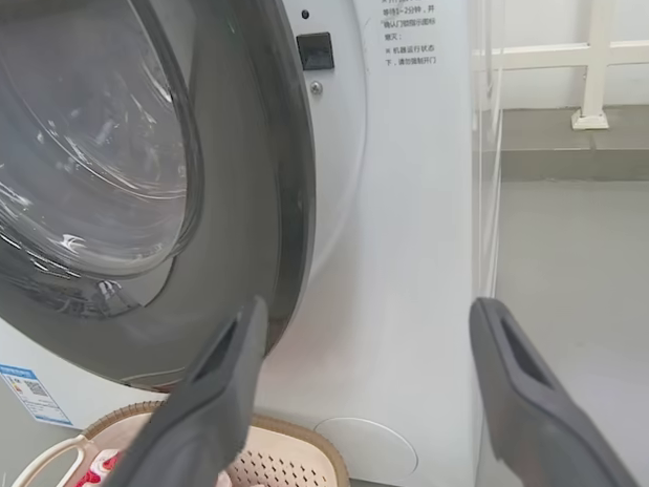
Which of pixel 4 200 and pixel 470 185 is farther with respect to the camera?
pixel 4 200

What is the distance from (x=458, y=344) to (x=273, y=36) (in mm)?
279

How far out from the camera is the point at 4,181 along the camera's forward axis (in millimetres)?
495

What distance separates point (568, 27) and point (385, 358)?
977 millimetres

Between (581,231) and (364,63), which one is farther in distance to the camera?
(581,231)

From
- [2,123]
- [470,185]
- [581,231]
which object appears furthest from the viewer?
[581,231]

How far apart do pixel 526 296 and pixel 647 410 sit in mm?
249

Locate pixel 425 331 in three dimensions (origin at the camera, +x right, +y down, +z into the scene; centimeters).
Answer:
(8.2, 7.1, 41.5)

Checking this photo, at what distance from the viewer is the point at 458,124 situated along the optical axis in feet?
1.03

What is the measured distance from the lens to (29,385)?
0.69 meters

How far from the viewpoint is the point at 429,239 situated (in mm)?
365

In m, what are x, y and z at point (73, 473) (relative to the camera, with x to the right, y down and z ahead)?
(-0.244, 0.225, 0.512)

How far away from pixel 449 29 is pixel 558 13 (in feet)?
3.19

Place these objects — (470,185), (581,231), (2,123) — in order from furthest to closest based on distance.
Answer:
1. (581,231)
2. (2,123)
3. (470,185)

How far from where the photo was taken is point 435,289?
1.273ft

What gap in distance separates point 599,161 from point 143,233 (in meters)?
0.94

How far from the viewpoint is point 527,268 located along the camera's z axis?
0.87 meters

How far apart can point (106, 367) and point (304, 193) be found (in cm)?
32.2

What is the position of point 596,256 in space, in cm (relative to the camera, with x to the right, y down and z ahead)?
(46.9, 2.2, 85.7)

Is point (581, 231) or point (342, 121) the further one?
point (581, 231)

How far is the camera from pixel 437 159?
1.080 feet

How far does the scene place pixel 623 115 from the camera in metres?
1.12

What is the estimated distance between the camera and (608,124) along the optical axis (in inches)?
43.19
